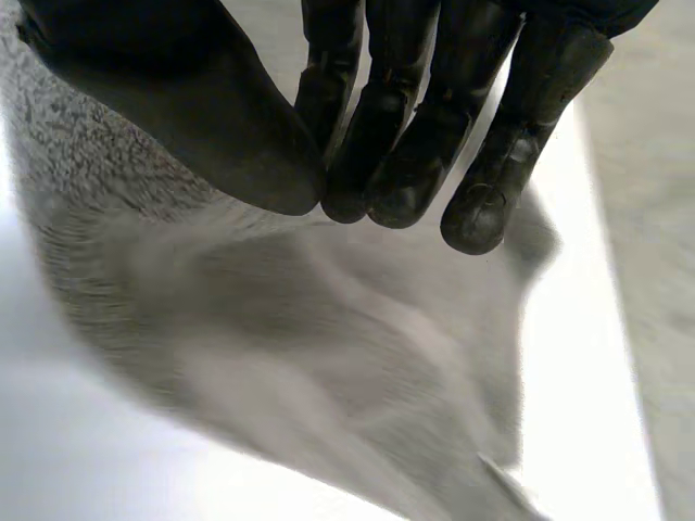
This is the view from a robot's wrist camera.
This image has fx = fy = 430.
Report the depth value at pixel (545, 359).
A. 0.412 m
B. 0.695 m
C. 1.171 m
A.

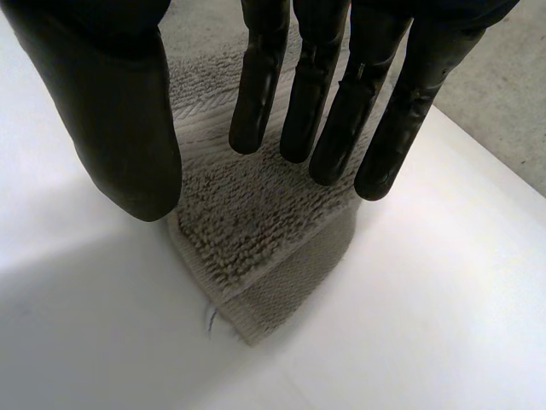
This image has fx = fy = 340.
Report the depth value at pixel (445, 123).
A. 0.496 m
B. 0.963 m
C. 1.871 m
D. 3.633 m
A.

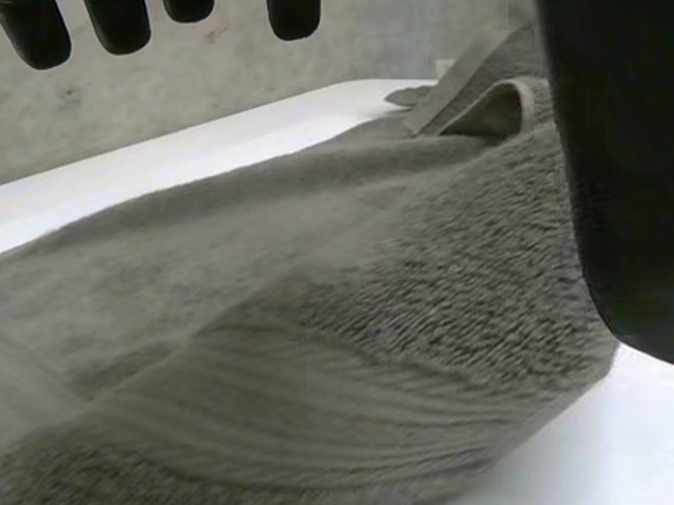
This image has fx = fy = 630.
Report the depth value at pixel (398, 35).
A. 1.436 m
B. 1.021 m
B.

